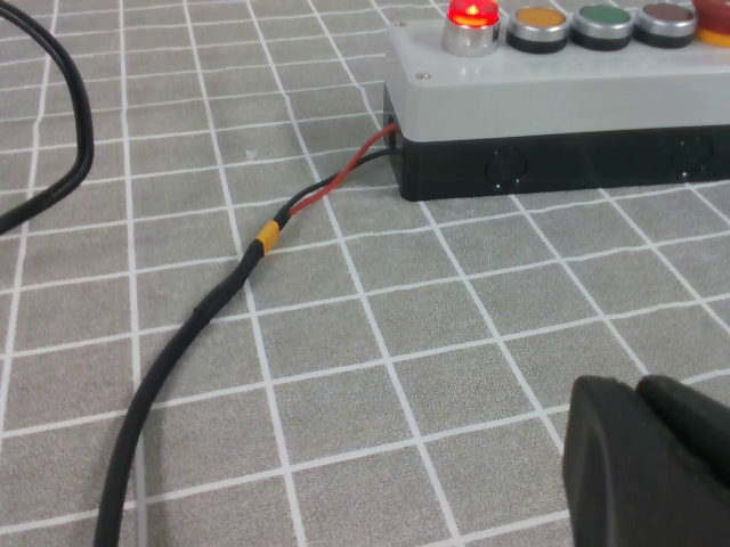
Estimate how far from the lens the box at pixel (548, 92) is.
0.327 meters
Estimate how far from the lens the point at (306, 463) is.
0.245 meters
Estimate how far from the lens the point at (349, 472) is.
0.243 meters
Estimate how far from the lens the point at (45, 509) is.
0.232 meters
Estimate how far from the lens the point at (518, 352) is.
0.284 meters
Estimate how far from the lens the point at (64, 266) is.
0.321 meters
